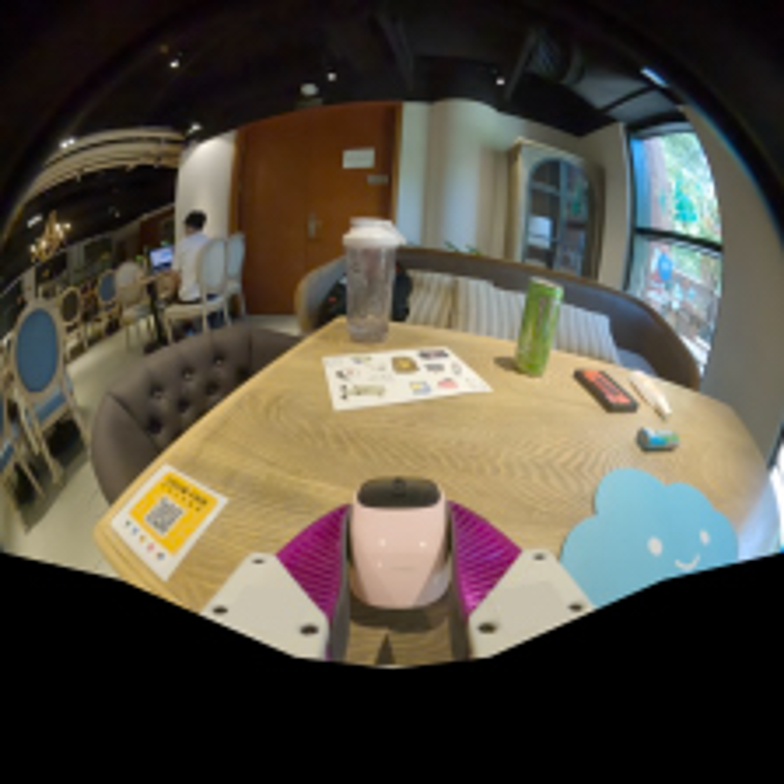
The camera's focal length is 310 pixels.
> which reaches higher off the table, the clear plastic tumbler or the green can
The clear plastic tumbler.
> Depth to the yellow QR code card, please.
Approx. 20.4cm.
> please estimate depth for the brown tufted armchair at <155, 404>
Approx. 52.8cm.
